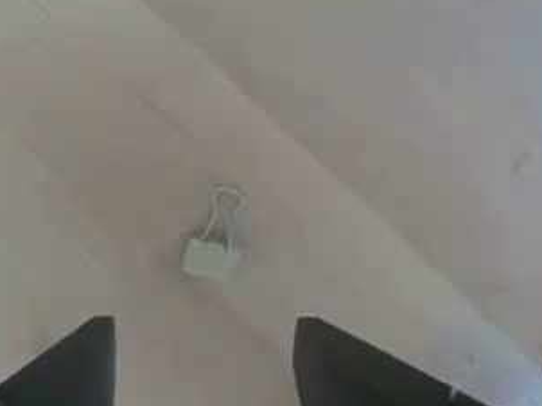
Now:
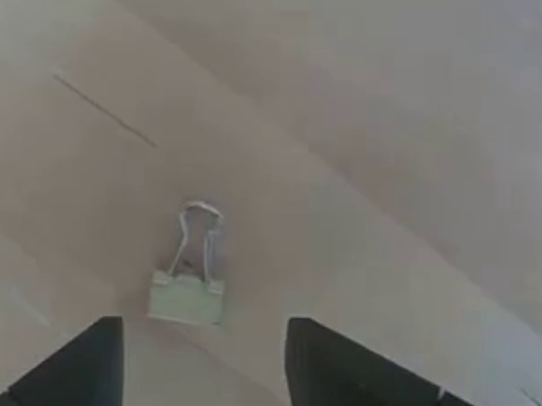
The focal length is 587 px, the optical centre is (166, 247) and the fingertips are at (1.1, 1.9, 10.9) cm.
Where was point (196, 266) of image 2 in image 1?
[221, 236]
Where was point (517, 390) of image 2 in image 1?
[455, 349]
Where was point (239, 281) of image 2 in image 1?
[253, 249]
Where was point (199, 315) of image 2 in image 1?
[221, 274]
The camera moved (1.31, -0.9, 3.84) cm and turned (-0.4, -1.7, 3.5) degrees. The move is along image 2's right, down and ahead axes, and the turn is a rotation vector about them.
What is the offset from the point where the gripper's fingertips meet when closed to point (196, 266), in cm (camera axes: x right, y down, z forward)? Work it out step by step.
Same point in image 1: (221, 236)
Lens distortion: small
With the camera's turn undone = (221, 236) rotated by (0.4, 1.7, -3.5) degrees = (238, 228)
Disparity in x = 238 − 196 = 42 px
Pixels from centre = 238 − 166 = 72 px
Depth = (focal length × move right − pixels from centre × move ahead) ÷ disparity = (587 × 1.31 − 72 × 3.84) ÷ 42 = (768.97 − 276.48) ÷ 42 = 492.49 ÷ 42 = 11.7 cm
Right of the camera = (x − centre x) × depth ÷ focal length = (196 − 166) × 11.7 ÷ 587 = 0.6 cm
Down from the camera = (y − centre y) × depth ÷ focal length = (266 − 247) × 11.7 ÷ 587 = 0.4 cm
Offset = (right, down, depth) − fingertips = (0.6, 0.4, 11.7) − (1.1, 1.9, 10.9) = (-0.5, -1.5, 0.8) cm
If I closed now, would that point be between the fingertips? maybe
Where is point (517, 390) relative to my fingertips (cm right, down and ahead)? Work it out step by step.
Same point in image 1: (455, 349)
Lens distortion: small
With the camera's turn undone = (455, 349) rotated by (0.4, 1.7, -3.5) degrees = (482, 328)
Disparity in y = 328 − 390 = -62 px
Pixels from centre = 328 − 247 = 81 px
Depth = (focal length × move down − pixels from centre × move ahead) ÷ disparity = (587 × (-0.9) − 81 × 3.84) ÷ (-62) = (-528.3 − 311.04) ÷ (-62) = -839.34 ÷ (-62) = 13.5 cm
Right of the camera = (x − centre x) × depth ÷ focal length = (517 − 166) × 13.5 ÷ 587 = 8.1 cm
Down from the camera = (y − centre y) × depth ÷ focal length = (390 − 247) × 13.5 ÷ 587 = 3.3 cm
Offset = (right, down, depth) − fingertips = (8.1, 3.3, 13.5) − (1.1, 1.9, 10.9) = (7.0, 1.4, 2.6) cm
If I closed now, would that point be between the fingertips? no
